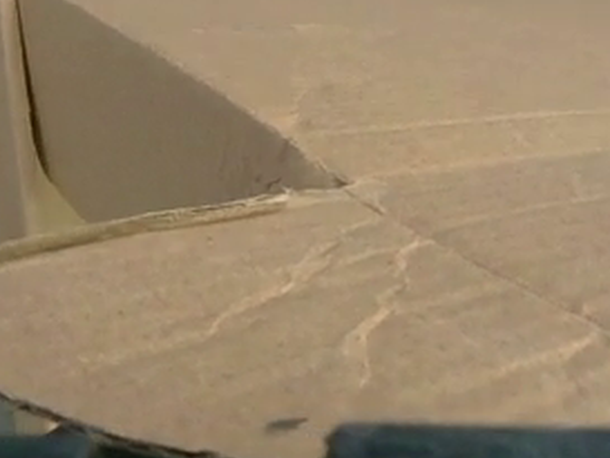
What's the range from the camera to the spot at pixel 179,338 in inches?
3.1 in

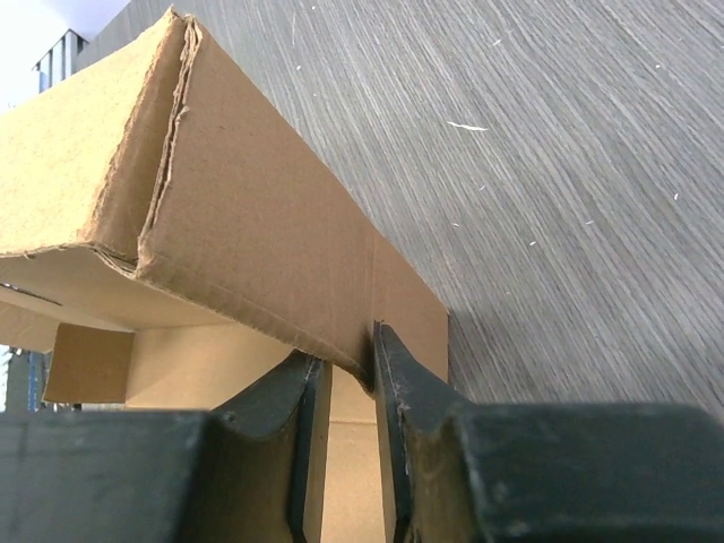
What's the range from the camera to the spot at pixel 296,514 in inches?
2.6 in

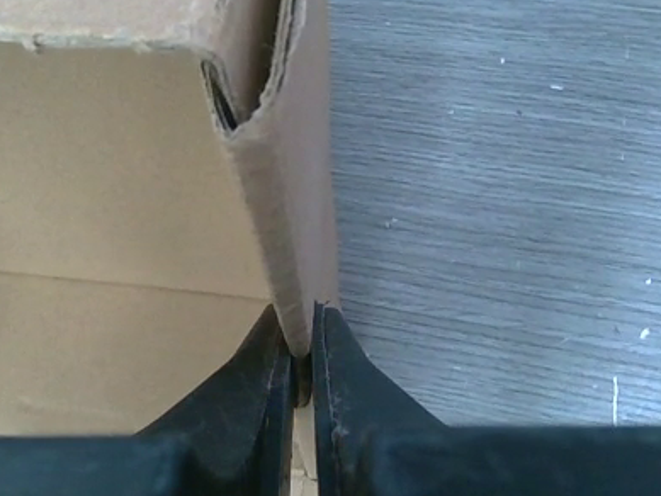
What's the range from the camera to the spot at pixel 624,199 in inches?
9.2 in

